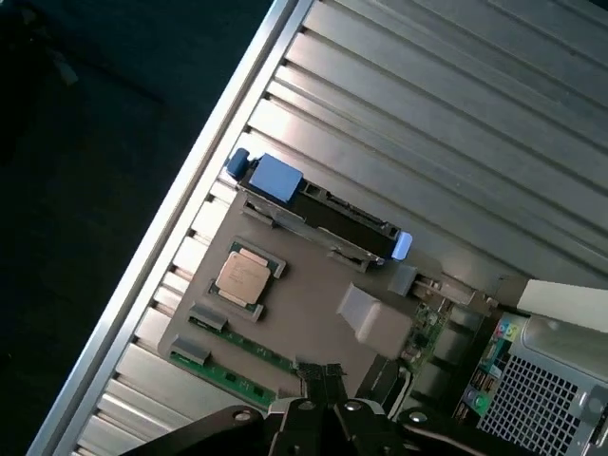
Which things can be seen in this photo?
In view are a processor chip, green memory sticks, a black part with blue ends, a grey fixture, part of a computer case, a ridged metal surface and a black gripper.

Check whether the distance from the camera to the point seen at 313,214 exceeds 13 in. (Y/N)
N

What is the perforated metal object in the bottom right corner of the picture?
It is part of a computer case, with a metal grille and coloured ports along its side.

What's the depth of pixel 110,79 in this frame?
48.3 in

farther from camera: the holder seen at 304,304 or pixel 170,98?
Pixel 170,98

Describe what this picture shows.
A black gripper reaches over computer parts set out on a grey fixture on a ridged metal table, beside part of a computer case.

